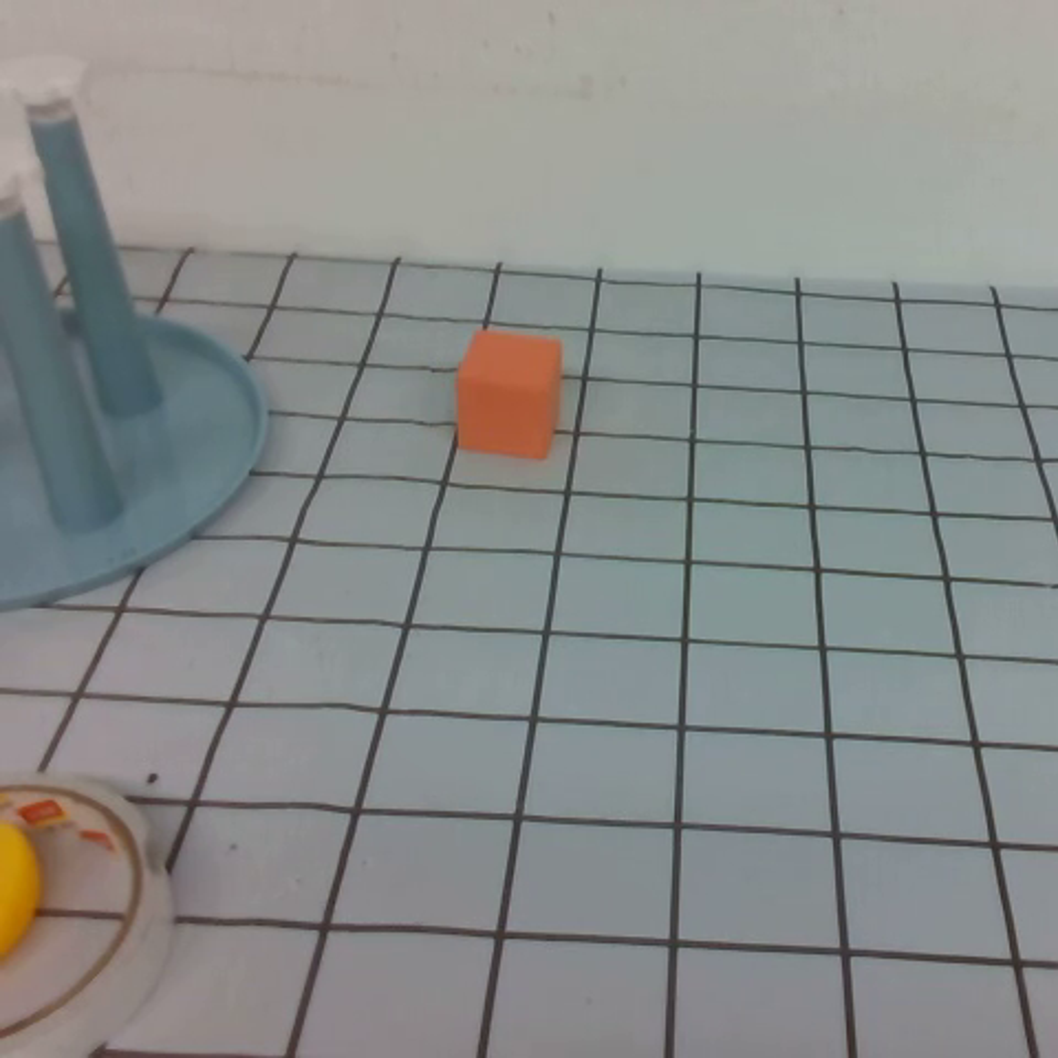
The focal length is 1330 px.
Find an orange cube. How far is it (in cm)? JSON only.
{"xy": [510, 395], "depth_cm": 53.3}
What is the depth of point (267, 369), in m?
0.58
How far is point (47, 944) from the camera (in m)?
0.36
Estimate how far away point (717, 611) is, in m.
0.49
